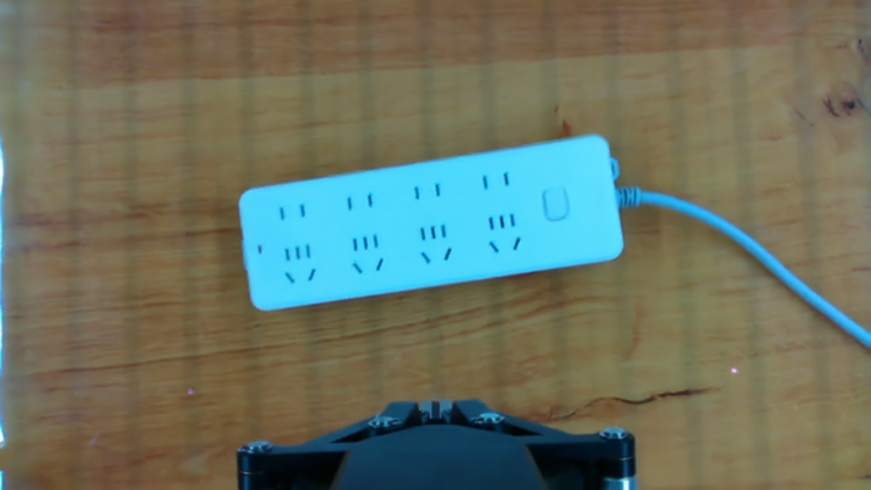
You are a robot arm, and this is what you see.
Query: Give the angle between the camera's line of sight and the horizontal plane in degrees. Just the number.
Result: 85
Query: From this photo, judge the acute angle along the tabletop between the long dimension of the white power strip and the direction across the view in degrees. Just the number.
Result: 8
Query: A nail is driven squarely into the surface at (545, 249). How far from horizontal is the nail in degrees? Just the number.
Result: 89
